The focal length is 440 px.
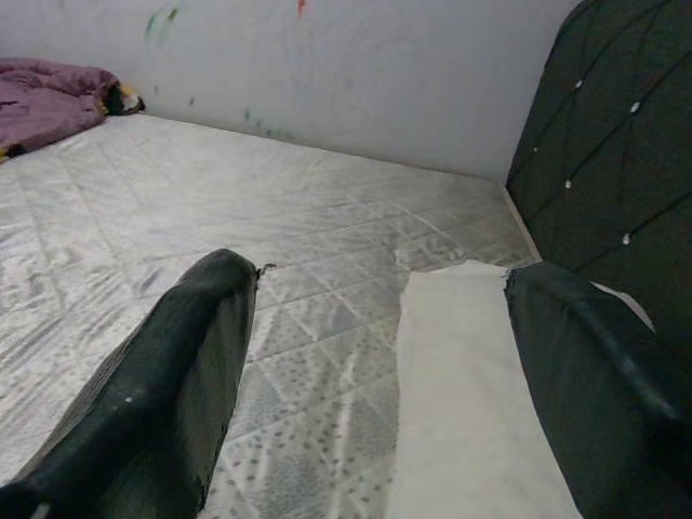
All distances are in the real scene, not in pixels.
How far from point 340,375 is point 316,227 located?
418 millimetres

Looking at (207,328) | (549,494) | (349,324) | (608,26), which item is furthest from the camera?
(608,26)

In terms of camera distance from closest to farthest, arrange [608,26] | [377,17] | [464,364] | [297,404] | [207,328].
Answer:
[207,328] < [464,364] < [297,404] < [608,26] < [377,17]

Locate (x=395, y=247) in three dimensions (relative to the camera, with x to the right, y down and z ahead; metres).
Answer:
(0.100, -0.015, 0.941)

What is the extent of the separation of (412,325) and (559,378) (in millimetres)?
552

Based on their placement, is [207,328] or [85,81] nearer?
[207,328]

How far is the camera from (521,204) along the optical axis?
3.841ft

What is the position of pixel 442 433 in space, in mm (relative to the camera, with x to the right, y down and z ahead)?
(90, 171, 422)

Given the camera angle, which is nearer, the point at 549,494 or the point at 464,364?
the point at 549,494

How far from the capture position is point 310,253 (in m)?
0.868

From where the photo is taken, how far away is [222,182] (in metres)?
1.079

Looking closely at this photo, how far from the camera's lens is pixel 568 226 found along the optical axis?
88.7 cm

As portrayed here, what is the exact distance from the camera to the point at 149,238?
82.5 cm

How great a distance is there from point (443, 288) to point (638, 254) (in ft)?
0.970

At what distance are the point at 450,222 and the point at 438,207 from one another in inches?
3.17

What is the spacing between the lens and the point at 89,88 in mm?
1317

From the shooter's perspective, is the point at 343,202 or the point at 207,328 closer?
the point at 207,328

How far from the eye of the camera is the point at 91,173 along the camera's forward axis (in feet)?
3.331

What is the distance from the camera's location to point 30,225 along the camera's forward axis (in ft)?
2.653

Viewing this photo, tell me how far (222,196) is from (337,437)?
0.661 m

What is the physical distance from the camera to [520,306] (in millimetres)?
96

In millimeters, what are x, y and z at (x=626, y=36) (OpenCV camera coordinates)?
(506, -397, 805)

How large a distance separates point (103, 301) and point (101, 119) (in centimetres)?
87.2
